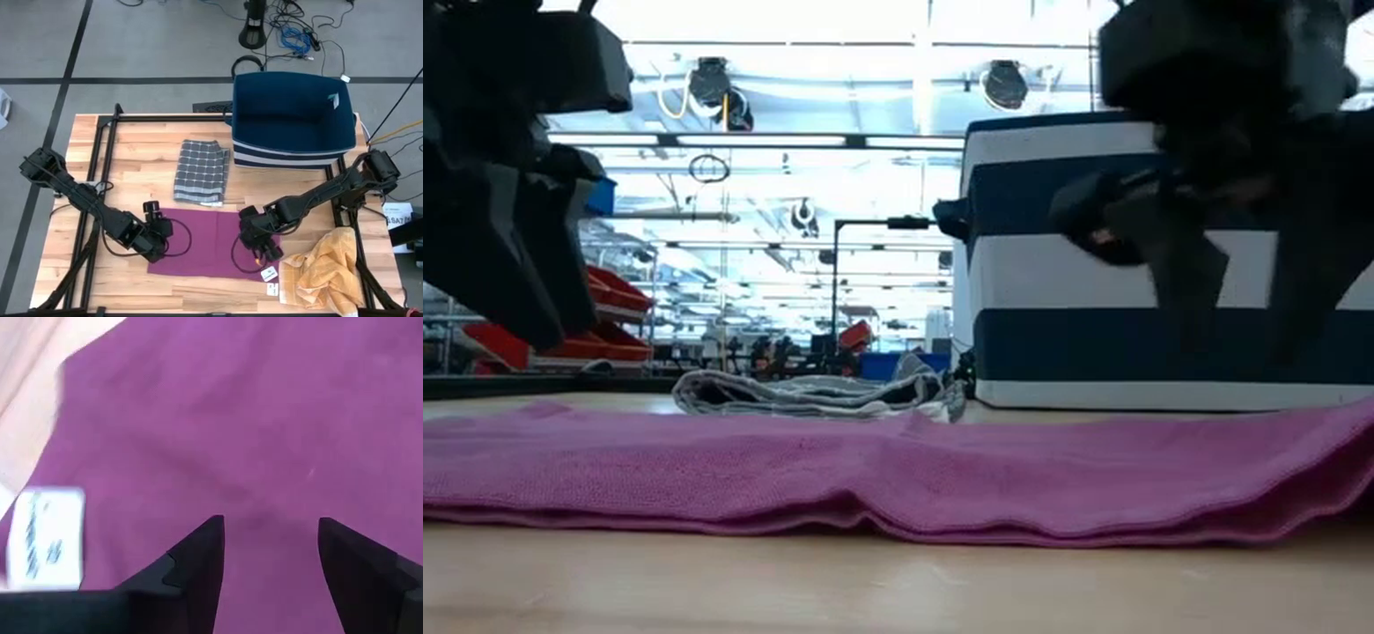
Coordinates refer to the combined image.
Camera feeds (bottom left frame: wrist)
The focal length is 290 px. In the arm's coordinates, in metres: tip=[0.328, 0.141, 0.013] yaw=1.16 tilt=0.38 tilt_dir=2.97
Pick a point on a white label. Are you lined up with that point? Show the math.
White label: at (45, 539)
Spot straight below the gripper: (273, 519)
Offset right in the image ≈ -0.116 m
Offset up in the image ≈ -0.012 m
Image right, in the arm's axes = (cos(yaw), sin(yaw)) = (cos(1.16), sin(1.16)) = (0.399, 0.917)
Image up, in the arm's axes = (-sin(yaw), cos(yaw)) = (-0.917, 0.399)
Move = offset right × image right + offset up × image up = -0.116 × (0.399, 0.917) + (-0.012) × (-0.917, 0.399) = (-0.035, -0.111) m
Target = tip + move = (0.328, 0.141) + (-0.035, -0.111) = (0.293, 0.030) m
Length of the move = √((-0.035)² + (-0.111)²) = 0.116 m
Lined up (within 0.02 m)? 0.116 ≥ 0.02, so no
